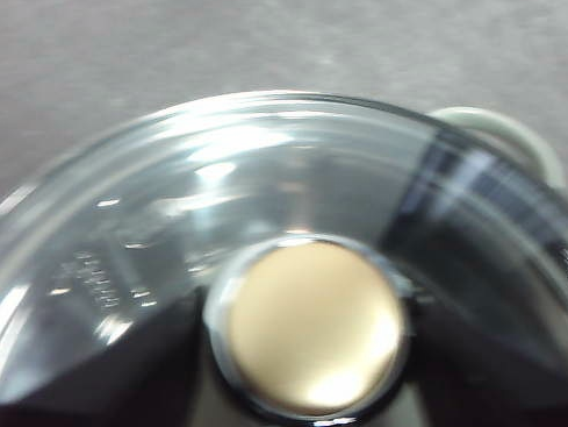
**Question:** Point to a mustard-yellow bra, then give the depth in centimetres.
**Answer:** I can't see the mustard-yellow bra here.

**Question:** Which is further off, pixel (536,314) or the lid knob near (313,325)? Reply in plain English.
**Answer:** Depth comparison of pixel (536,314) and the lid knob near (313,325): the farther is pixel (536,314).

